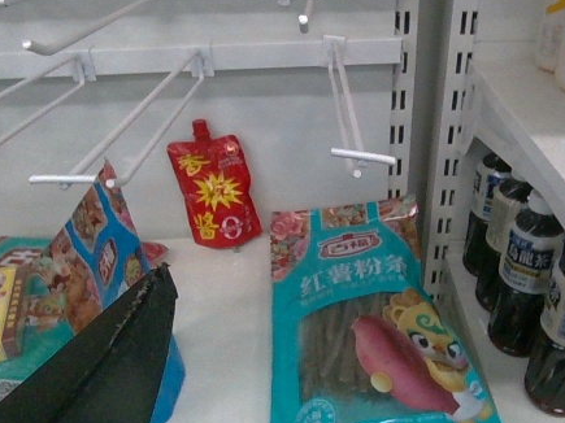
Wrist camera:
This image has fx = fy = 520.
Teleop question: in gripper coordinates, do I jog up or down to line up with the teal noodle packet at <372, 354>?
down
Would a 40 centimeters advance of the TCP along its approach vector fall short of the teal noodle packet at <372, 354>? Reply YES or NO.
NO
